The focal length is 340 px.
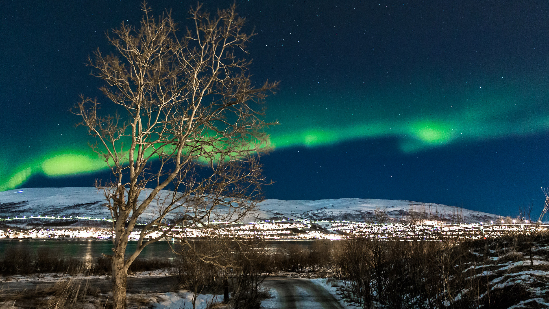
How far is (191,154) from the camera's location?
37.9ft

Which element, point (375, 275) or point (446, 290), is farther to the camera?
point (375, 275)

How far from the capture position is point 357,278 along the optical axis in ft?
67.3

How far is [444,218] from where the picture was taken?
15254 millimetres

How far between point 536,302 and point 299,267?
150 feet

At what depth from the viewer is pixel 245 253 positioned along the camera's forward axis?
1683cm

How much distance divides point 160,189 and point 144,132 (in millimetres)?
1900

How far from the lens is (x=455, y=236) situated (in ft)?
53.3

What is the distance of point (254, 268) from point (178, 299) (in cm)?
467

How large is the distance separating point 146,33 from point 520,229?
74.5 feet

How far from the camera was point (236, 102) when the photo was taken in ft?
35.2

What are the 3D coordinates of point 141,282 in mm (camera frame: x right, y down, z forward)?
(-11573, 11127, 28991)

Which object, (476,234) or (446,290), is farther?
(476,234)

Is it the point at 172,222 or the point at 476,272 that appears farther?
the point at 476,272

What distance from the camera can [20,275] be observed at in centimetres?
3514

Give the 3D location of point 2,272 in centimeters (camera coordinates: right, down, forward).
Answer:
(-2978, 1292, 3634)

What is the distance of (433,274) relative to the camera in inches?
555

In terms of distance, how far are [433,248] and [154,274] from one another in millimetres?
34360

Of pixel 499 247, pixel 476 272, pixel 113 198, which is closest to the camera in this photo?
pixel 113 198

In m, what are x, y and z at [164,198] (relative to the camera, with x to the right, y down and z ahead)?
(-3.45, 1.40, 10.50)

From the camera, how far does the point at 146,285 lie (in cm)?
2718

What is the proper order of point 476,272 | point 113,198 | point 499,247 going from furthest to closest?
point 499,247 → point 476,272 → point 113,198

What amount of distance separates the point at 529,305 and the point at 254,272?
522 inches
